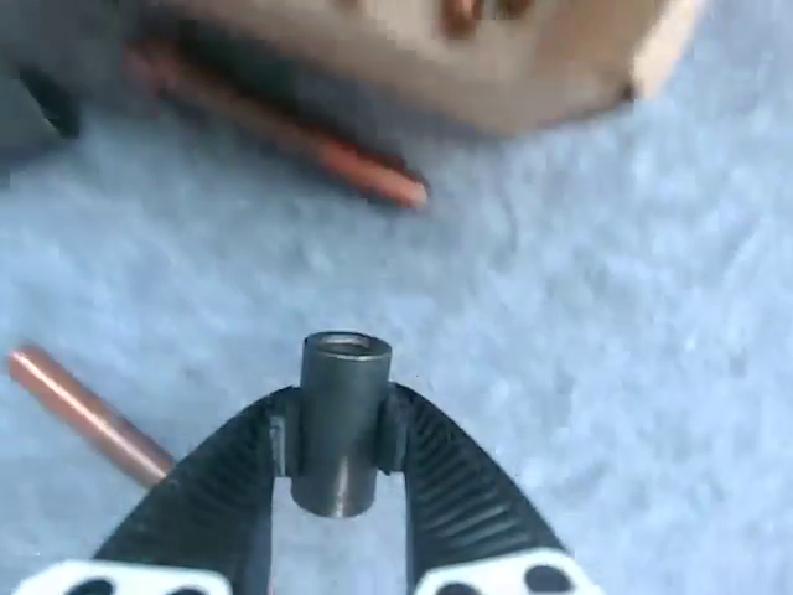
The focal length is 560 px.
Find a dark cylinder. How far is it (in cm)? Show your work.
Location: (345, 365)
Edges: (332, 515), (349, 333)
Span in the image = √((349 − 332)² + (515 − 333)²) = 183 px
Real span ≈ 3.7 cm
Depth = focal length × real span ÷ span in the image = 560 × 3.7 ÷ 183 = 11.3 cm
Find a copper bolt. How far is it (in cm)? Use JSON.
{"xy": [97, 422], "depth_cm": 14.6}
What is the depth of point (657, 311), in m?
0.14
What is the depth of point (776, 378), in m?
0.15
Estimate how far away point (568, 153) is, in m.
0.14
